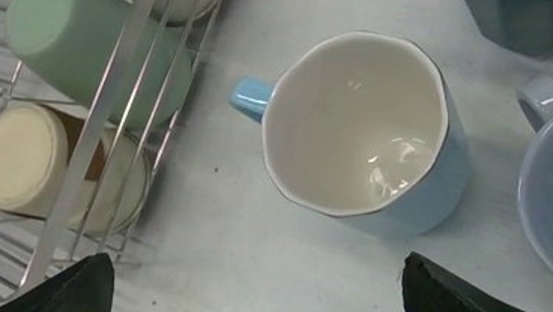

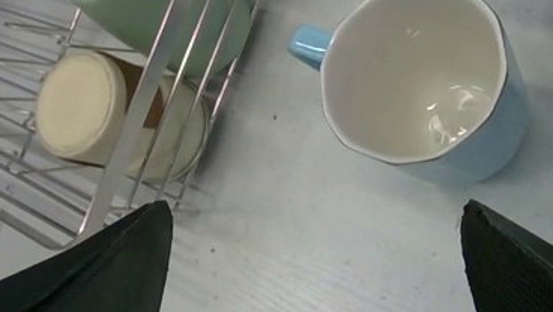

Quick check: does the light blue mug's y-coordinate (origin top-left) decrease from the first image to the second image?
yes
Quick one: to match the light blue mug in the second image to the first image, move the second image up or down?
down
